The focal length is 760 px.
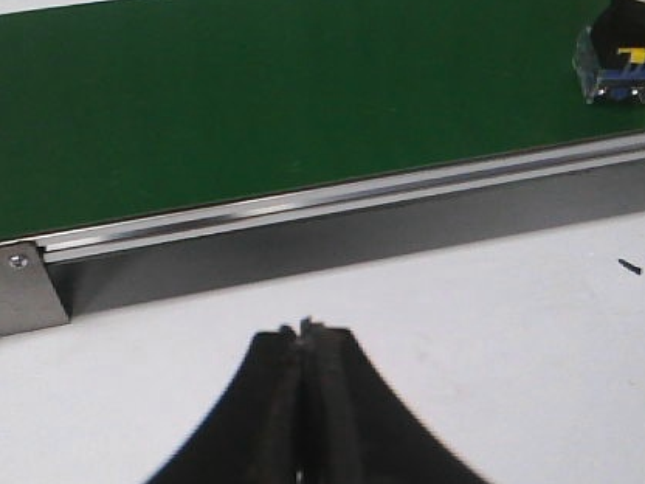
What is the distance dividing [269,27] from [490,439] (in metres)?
0.23

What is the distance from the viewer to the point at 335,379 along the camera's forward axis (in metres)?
0.10

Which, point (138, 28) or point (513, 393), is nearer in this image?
point (513, 393)

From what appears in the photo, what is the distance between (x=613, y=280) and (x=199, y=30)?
0.819 ft

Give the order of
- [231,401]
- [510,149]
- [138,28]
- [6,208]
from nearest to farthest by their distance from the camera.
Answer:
[231,401]
[6,208]
[510,149]
[138,28]

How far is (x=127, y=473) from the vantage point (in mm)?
333

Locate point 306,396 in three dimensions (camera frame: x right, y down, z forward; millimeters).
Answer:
(-2, 22, 108)

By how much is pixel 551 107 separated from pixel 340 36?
0.11m

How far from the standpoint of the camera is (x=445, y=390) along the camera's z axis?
0.36 metres

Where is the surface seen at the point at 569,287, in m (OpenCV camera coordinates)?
(0.125, 0.023, 0.392)

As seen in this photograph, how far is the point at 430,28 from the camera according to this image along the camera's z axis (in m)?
0.40

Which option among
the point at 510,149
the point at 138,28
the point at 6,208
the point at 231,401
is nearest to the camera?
the point at 231,401

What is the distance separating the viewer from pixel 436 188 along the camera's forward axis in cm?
35.4

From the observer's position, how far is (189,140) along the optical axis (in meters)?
0.35

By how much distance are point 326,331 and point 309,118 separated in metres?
0.25

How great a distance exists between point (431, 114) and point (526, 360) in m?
0.13

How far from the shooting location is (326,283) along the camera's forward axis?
1.282 feet

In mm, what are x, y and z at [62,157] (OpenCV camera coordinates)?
(-119, -39, 343)

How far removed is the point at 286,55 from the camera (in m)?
0.39

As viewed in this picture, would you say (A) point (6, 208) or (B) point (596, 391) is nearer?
(A) point (6, 208)

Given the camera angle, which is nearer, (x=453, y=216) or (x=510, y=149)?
(x=510, y=149)

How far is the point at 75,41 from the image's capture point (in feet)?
1.27

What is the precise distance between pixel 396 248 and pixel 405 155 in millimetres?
70
